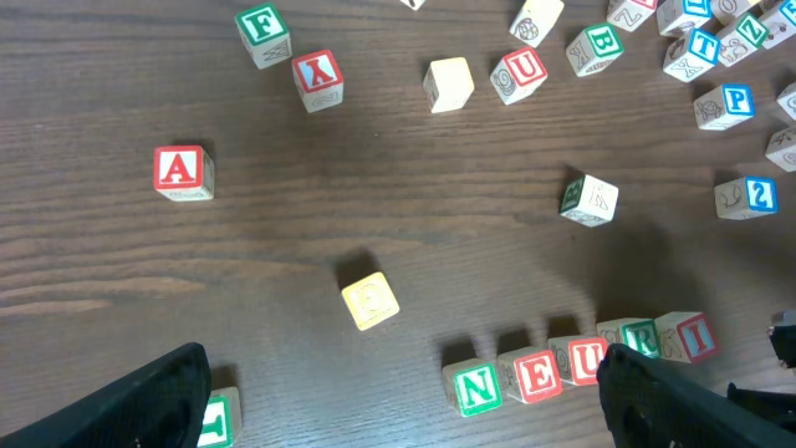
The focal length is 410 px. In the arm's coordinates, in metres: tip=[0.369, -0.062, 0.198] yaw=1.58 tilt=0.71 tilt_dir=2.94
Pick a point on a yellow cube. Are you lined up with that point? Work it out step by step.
Yellow cube: at (368, 300)
Where the gripper would land, going straight down: (347, 337)
Gap right in the image ≈ 0.011 m
Gap up in the image ≈ 0.024 m
Image right, in the arm's axes = (cos(yaw), sin(yaw)) = (cos(1.58), sin(1.58)) = (-0.009, 1.000)
Image up, in the arm's axes = (-sin(yaw), cos(yaw)) = (-1.000, -0.009)
Move = gap right × image right + gap up × image up = 0.011 × (-0.009, 1.000) + 0.024 × (-1.000, -0.009) = (-0.024, 0.011) m
Goal = tip + move = (0.369, -0.062) + (-0.024, 0.011) = (0.345, -0.051) m
Length of the move = √((-0.024)² + 0.011²) = 0.026 m
Lined up (within 0.02 m)? 0.026 ≥ 0.02, so no
